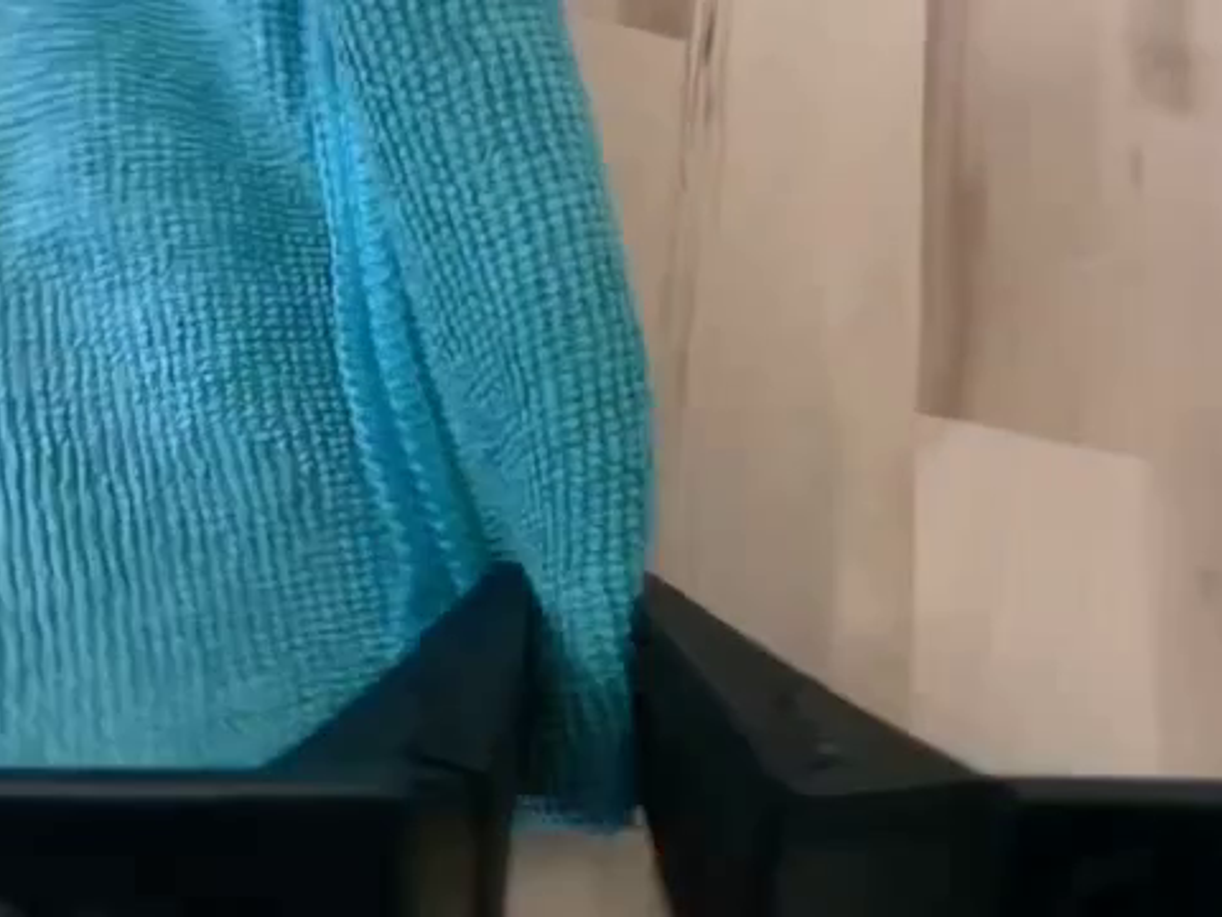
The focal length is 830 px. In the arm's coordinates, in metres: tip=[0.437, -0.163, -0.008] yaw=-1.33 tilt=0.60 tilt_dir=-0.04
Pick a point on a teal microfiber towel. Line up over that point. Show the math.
Teal microfiber towel: pixel (164, 347)
Spot straight below the gripper: (578, 611)
Gap right in the picture ≈ -0.055 m
Gap up in the picture ≈ 0.033 m
Picture right, in the arm's axes = (cos(yaw), sin(yaw)) = (cos(-1.33), sin(-1.33)) = (0.238, -0.971)
Picture up, in the arm's axes = (-sin(yaw), cos(yaw)) = (0.971, 0.238)
Move = gap right × picture right + gap up × picture up = -0.055 × (0.238, -0.971) + 0.033 × (0.971, 0.238) = (0.019, 0.061) m
Goal = tip + move = (0.437, -0.163) + (0.019, 0.061) = (0.456, -0.102) m
Distance to move = √(0.019² + 0.061²) = 0.064 m
Already lined up (within 0.02 m)? 0.064 ≥ 0.02, so no
